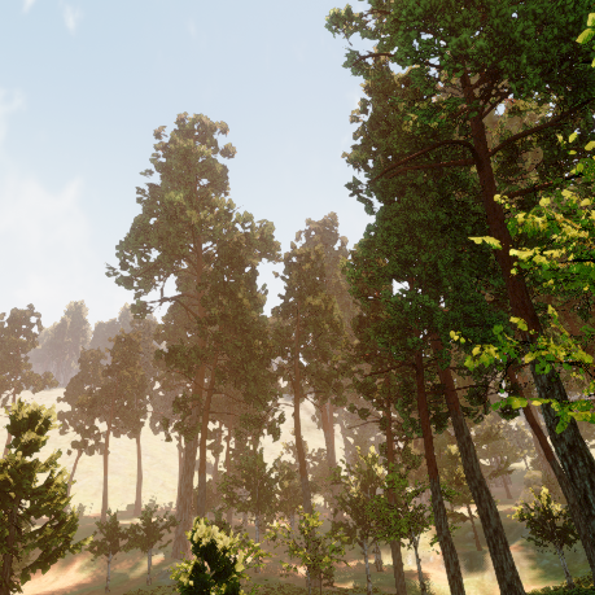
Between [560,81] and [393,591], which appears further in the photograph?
[393,591]

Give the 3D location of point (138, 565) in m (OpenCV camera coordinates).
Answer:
(-14.47, 23.99, 37.92)

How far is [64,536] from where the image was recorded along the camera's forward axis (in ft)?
62.3

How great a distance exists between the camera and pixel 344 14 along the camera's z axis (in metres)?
21.6

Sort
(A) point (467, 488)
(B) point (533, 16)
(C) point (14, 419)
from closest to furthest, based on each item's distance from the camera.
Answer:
(B) point (533, 16)
(C) point (14, 419)
(A) point (467, 488)

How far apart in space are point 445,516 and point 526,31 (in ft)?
69.2

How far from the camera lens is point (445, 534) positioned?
20.1 m

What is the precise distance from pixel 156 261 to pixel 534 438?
54946 millimetres

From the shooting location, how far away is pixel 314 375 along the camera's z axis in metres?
39.8

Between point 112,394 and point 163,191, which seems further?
point 112,394

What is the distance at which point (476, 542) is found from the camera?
3944cm

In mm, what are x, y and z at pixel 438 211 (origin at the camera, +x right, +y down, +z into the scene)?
(8159, -5078, 24504)

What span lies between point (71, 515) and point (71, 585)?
79.2ft

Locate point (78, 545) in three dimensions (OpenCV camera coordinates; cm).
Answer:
(-1040, 1162, 1966)

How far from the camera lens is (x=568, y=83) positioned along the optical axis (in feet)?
67.6

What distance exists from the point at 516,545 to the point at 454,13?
39.9 meters

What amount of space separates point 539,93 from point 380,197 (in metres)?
10.2

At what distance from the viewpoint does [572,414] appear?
4.06m

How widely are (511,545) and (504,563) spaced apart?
21394 millimetres

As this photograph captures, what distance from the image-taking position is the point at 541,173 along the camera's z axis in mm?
25073

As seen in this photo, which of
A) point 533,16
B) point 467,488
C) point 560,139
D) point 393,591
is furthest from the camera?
point 467,488

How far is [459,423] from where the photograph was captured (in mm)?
23922

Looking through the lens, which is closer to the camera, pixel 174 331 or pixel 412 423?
pixel 412 423
